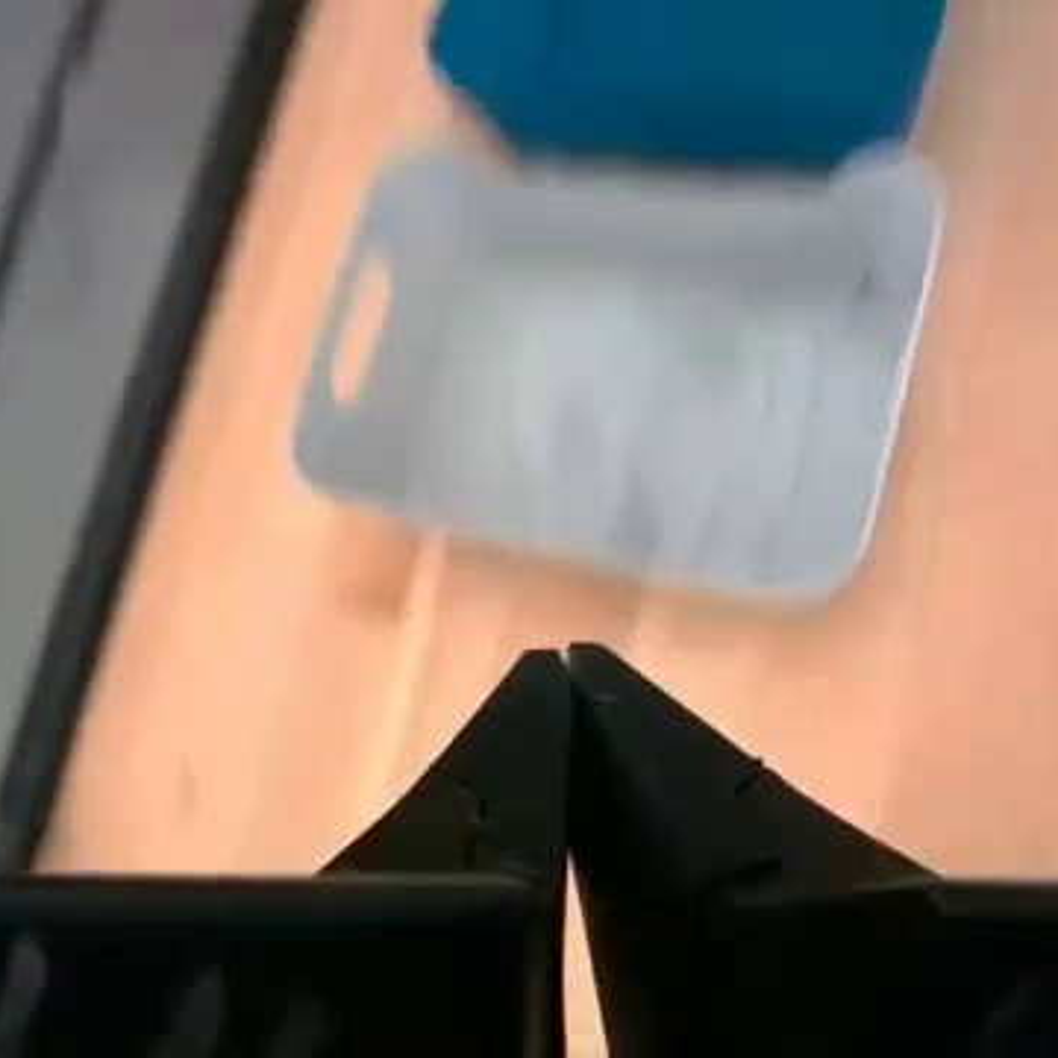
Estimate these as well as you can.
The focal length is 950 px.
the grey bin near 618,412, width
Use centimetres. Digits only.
14.2
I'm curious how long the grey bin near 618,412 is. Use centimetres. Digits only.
20.7
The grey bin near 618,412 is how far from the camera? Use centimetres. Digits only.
37.5
